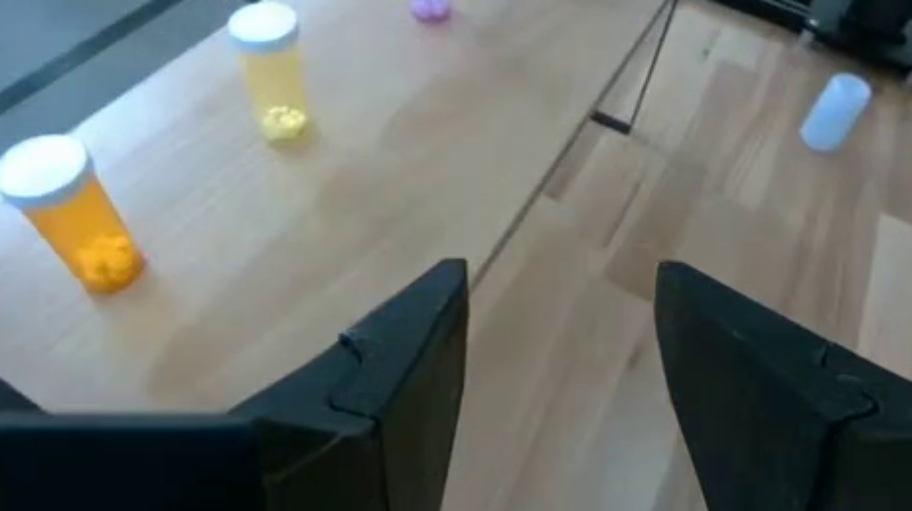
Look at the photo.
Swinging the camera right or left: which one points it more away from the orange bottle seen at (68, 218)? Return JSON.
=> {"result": "right"}
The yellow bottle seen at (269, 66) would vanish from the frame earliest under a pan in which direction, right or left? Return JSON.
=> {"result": "right"}
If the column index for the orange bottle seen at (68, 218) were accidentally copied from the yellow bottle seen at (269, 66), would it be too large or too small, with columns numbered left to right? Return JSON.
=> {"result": "too large"}
